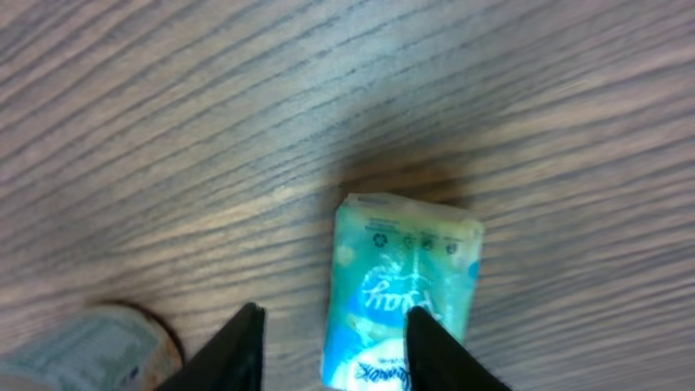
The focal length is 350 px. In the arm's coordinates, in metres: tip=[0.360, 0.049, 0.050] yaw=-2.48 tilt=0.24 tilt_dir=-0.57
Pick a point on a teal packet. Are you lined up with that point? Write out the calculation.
Teal packet: pixel (408, 240)
Going straight down, the gripper lands at: (349, 286)
Gap right in the image ≈ 0.019 m
Gap up in the image ≈ 0.016 m
Image right, in the arm's axes = (cos(yaw), sin(yaw)) = (cos(-2.48), sin(-2.48)) = (-0.789, -0.614)
Image up, in the arm's axes = (-sin(yaw), cos(yaw)) = (0.614, -0.789)
Move = gap right * image right + gap up * image up = 0.019 * (-0.789, -0.614) + 0.016 * (0.614, -0.789) = (-0.005, -0.024) m
New position = tip + move = (0.360, 0.049) + (-0.005, -0.024) = (0.355, 0.025) m
Distance to move = sqrt((-0.005)^2 + (-0.024)^2) = 0.025 m
Lined up (within 0.02 m)? 0.025 >= 0.02, so no
